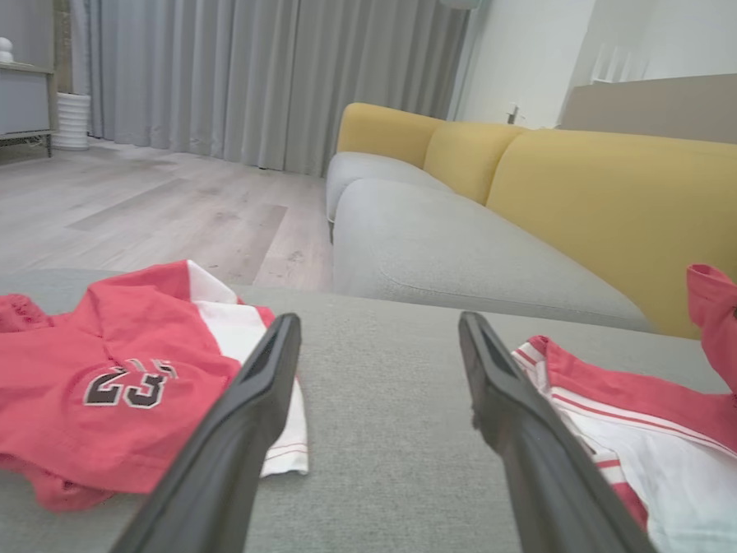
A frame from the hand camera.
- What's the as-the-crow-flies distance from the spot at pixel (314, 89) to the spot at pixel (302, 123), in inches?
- They're about 11.4 in apart.
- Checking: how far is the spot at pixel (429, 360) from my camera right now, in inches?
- Approximately 13.5 in.
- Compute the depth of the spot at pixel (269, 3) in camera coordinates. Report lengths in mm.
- That's 3175 mm.
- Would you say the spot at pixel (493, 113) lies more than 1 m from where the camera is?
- Yes
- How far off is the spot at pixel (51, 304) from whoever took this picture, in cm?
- Close to 34.5 cm.
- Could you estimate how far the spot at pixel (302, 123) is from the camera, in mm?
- Maybe 3516 mm.
